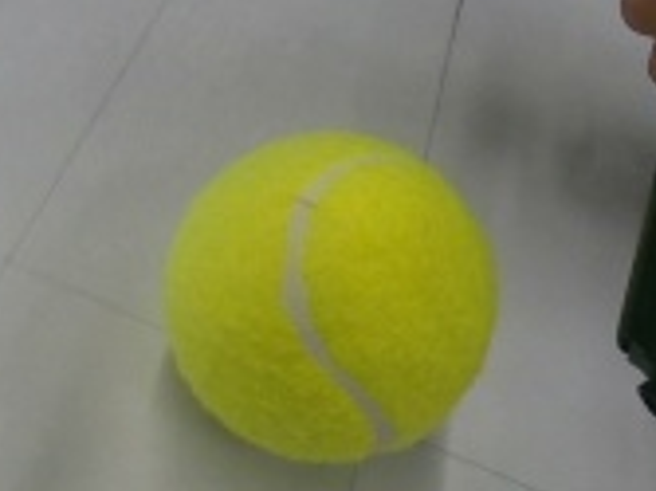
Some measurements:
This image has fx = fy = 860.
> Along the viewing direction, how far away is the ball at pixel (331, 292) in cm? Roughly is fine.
15cm, roughly.
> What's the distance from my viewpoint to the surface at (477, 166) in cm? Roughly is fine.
Approximately 28cm.
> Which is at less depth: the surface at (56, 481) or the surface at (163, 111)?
The surface at (56, 481) is nearer.
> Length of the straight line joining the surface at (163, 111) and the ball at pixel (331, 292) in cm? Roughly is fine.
About 12cm, straight-line.
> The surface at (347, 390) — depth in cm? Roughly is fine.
Roughly 15cm.
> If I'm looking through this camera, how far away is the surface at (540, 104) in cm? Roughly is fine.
Its depth is about 31cm.
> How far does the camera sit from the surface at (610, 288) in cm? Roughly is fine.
It's roughly 26cm from the lens.
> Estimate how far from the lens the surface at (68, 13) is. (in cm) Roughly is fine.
About 25cm.
